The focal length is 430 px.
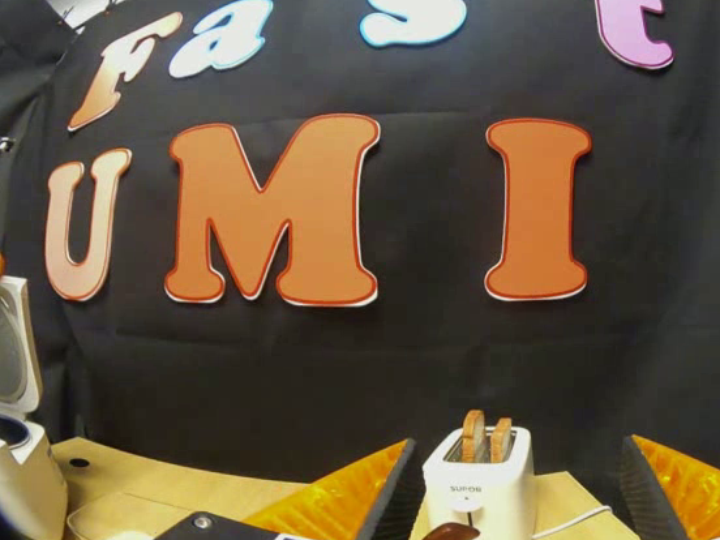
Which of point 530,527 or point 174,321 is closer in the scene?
point 530,527

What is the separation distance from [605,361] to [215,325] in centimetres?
63.9

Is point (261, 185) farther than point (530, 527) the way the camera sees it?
Yes

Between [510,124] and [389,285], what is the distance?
1.090ft

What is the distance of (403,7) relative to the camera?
61.7cm

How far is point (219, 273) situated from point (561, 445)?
650mm

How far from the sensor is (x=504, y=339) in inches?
23.35

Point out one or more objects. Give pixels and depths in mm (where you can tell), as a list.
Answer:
- white toaster [476,493]: 396 mm
- cooker [11,466]

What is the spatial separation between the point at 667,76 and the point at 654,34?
0.116m

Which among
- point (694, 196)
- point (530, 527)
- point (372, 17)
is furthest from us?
point (372, 17)

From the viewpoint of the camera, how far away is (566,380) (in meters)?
0.585

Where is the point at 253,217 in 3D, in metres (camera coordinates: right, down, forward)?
(-0.169, -0.088, 0.634)

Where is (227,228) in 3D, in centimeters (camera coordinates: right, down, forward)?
(-21.5, -6.9, 64.1)

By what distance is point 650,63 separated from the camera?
54.0cm

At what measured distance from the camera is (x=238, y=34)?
672 mm

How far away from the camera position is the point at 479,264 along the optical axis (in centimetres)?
59.1

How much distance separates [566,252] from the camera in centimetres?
56.8

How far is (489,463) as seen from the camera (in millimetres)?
437
